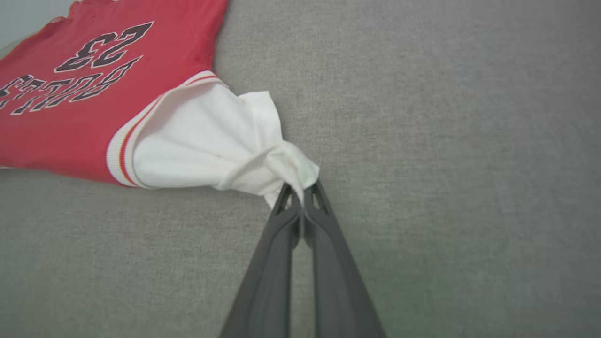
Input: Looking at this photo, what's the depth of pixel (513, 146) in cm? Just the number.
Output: 12.6
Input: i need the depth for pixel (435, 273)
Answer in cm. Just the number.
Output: 10.8
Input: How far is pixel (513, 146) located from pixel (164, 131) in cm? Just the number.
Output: 21.3
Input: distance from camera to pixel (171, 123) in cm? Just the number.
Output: 15.3
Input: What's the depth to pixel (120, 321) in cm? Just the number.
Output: 13.1
